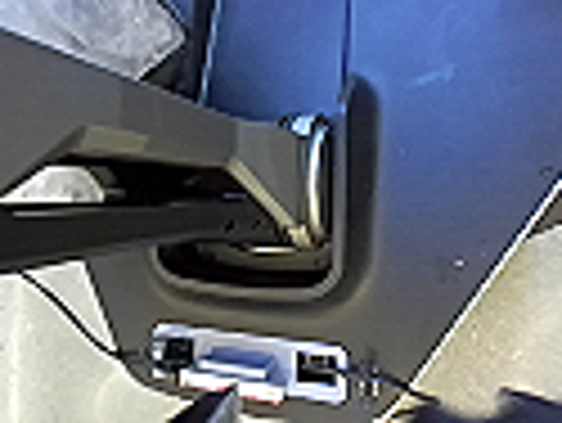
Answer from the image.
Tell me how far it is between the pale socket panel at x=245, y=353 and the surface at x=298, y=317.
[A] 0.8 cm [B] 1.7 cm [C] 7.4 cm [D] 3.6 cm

C

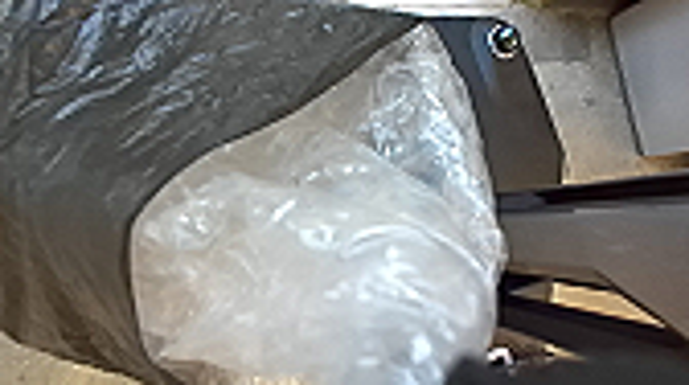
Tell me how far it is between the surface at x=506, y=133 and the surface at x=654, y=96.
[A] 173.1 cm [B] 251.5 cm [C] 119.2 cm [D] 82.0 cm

D

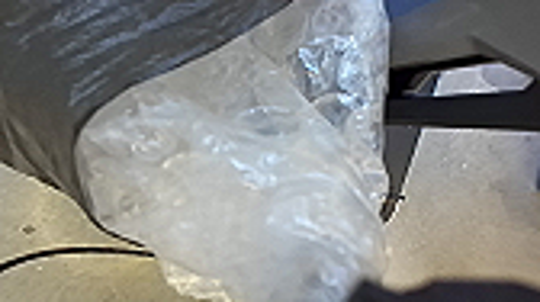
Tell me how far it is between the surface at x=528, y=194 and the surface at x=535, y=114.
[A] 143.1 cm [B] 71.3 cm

A

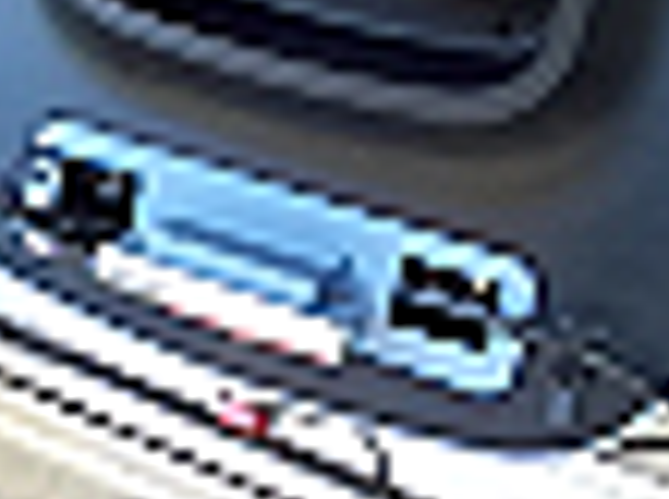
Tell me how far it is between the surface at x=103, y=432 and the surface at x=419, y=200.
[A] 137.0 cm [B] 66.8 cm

B

